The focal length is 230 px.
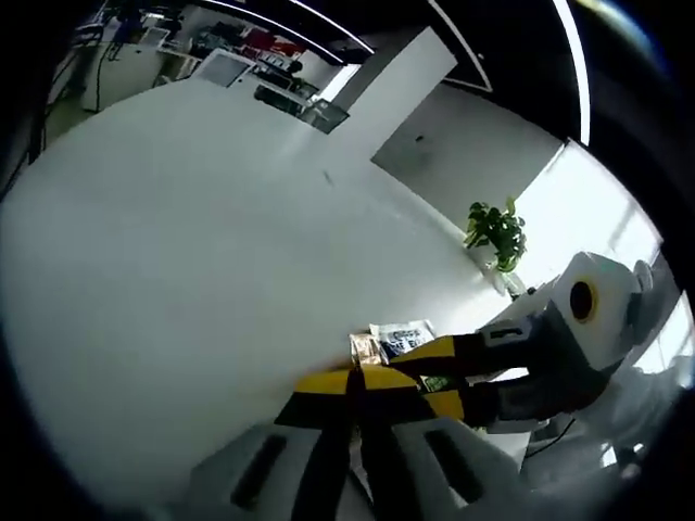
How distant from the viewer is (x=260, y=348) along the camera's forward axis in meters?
0.120

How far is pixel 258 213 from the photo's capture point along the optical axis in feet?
0.693

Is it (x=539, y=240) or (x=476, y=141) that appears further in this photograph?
(x=476, y=141)

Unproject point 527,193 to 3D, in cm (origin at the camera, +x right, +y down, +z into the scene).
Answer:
(199.6, -76.4, 195.9)

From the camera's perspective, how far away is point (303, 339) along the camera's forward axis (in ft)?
0.479

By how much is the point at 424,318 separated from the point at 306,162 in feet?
1.173

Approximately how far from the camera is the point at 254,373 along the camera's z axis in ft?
0.352

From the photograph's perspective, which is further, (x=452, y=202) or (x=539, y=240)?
(x=452, y=202)

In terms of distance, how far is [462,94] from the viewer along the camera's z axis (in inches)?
102.37

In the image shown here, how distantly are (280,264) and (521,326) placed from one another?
0.643 ft

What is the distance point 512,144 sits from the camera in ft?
6.813

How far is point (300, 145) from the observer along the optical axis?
0.488 meters

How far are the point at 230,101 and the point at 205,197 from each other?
1.709ft

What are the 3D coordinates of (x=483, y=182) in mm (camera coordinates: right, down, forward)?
(1599, -944, 2330)

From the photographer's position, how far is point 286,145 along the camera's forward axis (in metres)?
0.426

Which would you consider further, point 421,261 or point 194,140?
point 421,261

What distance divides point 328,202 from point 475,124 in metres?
3.295
